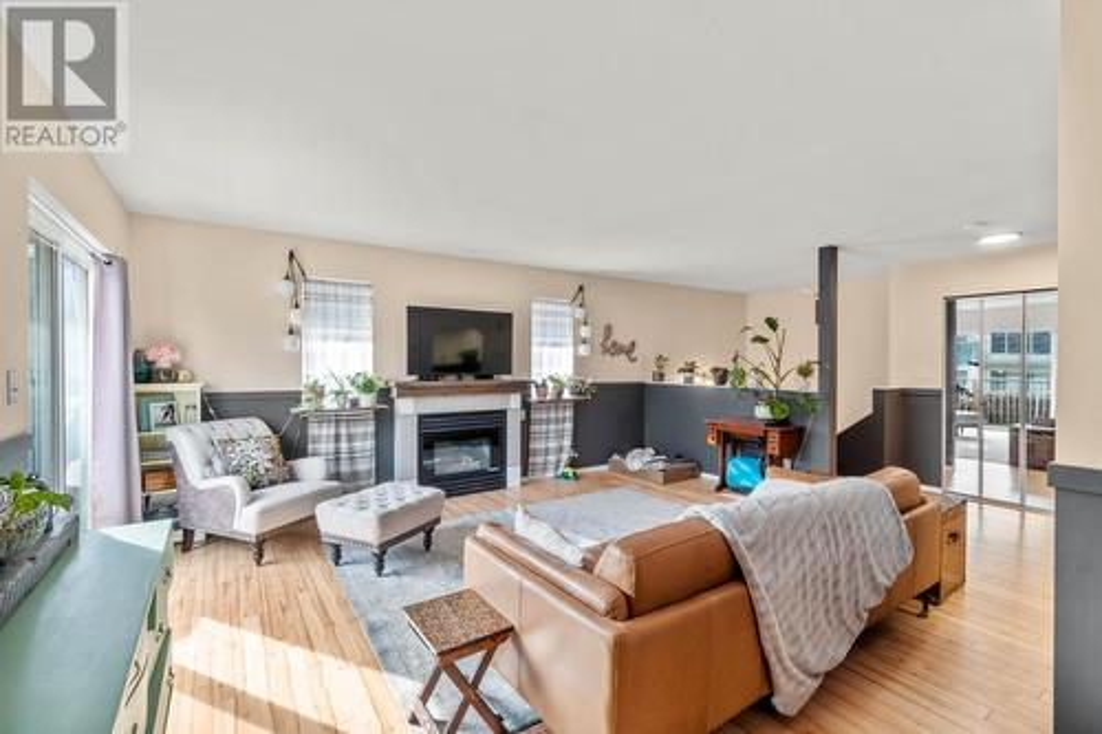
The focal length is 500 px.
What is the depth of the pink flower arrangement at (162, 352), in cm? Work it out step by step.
Edges: (144, 353), (181, 353)
True span ≈ 28.5 cm
Apparent span = 181 - 144 = 37 px
Depth = focal length · true span / apparent span = 500 · 28.5 / 37 = 385.1 cm
